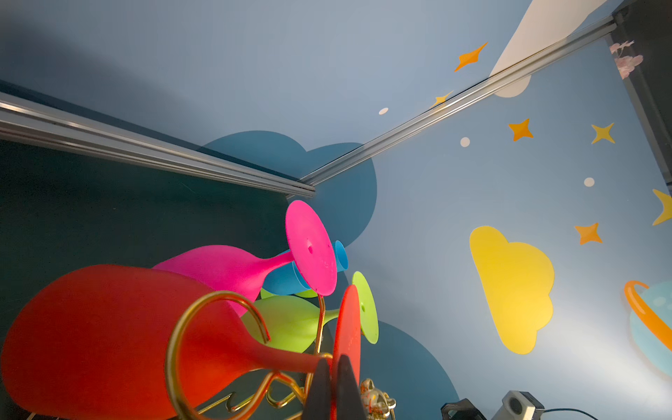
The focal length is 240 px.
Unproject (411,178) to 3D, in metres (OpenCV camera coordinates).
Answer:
(0.251, -0.158, 0.736)

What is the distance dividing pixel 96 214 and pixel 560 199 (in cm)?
97.0

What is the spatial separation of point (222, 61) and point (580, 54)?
82.4 cm

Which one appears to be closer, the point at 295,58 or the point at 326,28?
the point at 326,28

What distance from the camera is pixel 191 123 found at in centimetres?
38.4

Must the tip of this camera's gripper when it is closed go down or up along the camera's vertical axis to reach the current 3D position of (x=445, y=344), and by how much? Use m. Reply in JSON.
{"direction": "down", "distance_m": 0.273}

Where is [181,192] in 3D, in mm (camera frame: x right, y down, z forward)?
(-288, -74, 456)

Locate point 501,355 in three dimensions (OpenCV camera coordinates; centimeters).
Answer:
(50.0, 33.3, 69.3)

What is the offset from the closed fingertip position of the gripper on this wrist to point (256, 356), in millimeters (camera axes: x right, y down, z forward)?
(-32, -1, 9)

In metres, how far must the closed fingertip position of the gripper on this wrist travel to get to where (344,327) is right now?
0.02

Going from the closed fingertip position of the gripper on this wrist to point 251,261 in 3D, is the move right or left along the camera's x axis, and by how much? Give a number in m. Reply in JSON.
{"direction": "left", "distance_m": 0.071}

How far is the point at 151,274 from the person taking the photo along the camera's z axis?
12.0 cm

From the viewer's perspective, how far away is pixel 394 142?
73.0 cm

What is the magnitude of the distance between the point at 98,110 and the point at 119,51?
9.9cm

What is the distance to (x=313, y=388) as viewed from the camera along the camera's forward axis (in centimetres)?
7.6

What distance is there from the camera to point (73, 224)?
0.984 feet

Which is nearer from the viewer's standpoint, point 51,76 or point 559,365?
point 51,76

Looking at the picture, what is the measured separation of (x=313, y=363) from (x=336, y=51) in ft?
1.28

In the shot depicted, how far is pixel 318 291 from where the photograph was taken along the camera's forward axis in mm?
175

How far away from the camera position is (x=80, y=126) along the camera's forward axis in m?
0.27

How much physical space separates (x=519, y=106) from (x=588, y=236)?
0.36 m

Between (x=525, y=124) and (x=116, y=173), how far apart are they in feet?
2.97

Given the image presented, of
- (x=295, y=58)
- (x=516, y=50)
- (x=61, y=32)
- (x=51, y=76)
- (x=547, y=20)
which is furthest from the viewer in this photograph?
(x=516, y=50)

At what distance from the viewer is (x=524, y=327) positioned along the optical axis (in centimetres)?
66.8

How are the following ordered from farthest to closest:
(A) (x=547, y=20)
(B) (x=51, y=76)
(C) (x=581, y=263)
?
1. (C) (x=581, y=263)
2. (A) (x=547, y=20)
3. (B) (x=51, y=76)

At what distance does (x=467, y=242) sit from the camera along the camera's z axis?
0.70 m

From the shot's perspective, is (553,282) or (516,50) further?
(553,282)
